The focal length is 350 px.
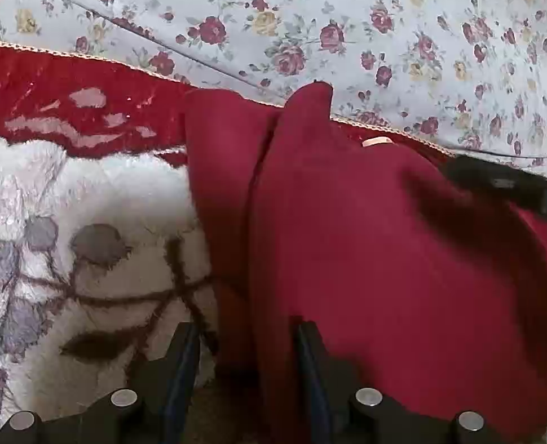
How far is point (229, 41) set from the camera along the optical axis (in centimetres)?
27.5

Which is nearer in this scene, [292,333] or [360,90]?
[292,333]

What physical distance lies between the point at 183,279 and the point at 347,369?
0.088m

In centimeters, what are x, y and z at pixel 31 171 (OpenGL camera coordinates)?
(-12.4, 2.8, -14.7)

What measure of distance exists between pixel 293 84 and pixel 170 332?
25.9 centimetres

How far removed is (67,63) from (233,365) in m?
0.270

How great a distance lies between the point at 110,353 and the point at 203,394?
4.0 cm

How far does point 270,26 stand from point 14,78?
0.729 feet

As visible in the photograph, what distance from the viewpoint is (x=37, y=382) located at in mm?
99

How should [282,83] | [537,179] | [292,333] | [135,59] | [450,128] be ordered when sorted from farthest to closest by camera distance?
[450,128] > [282,83] > [135,59] > [537,179] > [292,333]

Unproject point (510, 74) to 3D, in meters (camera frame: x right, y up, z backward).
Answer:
(0.328, 0.207, -0.363)

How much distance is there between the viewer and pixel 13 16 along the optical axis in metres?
0.203

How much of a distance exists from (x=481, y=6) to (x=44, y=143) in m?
0.482

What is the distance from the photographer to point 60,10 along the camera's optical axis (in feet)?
0.713

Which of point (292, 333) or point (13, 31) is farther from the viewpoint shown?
point (13, 31)

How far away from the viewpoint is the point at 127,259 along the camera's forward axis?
0.483 feet

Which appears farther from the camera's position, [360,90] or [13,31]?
[360,90]

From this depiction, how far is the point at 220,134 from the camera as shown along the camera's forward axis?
180 millimetres

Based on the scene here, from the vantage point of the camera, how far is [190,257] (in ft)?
0.522

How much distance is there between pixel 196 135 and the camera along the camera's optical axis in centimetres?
18.1

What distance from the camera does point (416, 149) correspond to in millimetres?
353

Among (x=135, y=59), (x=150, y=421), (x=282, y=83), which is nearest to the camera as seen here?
(x=150, y=421)

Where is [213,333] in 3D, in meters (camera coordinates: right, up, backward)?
(-0.025, -0.047, -0.139)
